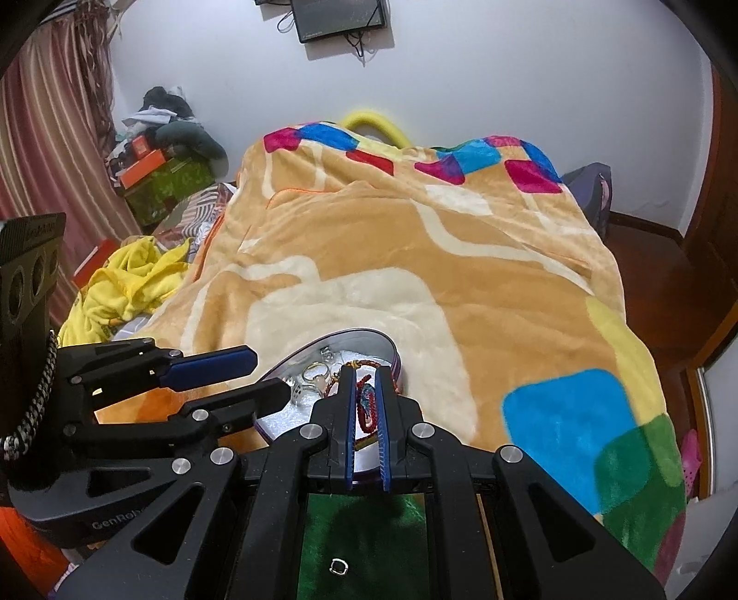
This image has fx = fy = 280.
Tell me how far into the scene point column 489, row 254 sits, measured from the camera. (Unit: inches)

9.6

Is point column 274, row 382 further back in the scene than point column 398, row 261? Return a boolean.

false

what is distance of point column 181, row 128 to the camera
(Unit: inches)

44.6

What's the camera's distance to point column 356, row 88? (Unit: inches)

41.5

From this vantage point, how far off is point column 487, row 268? (Unit: inches)

9.3

Depth of point column 353, row 317 from the viewer? (Unit: inches)

9.3

